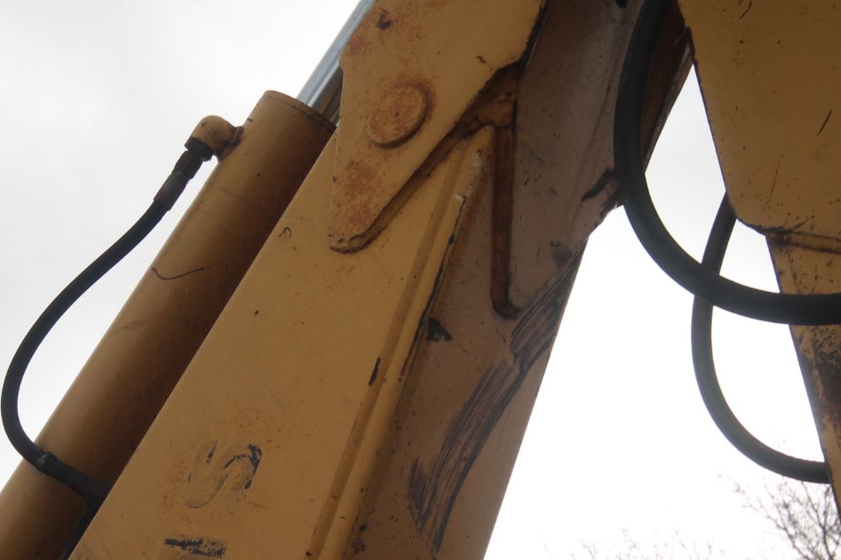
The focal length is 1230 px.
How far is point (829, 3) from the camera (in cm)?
127.2
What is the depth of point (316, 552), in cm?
124.5
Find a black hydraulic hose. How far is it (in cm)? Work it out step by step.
Pixel: (64, 304)
Opposite edges: (23, 457), (190, 138)
Span in the image = sqrt((190 - 23)**2 + (457 - 138)**2) = 360 px
Actual span ~ 57.9 cm
Depth = focal length * actual span / span in the image = 1230 * 57.9 / 360 = 197.8 cm
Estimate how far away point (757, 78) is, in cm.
128.8
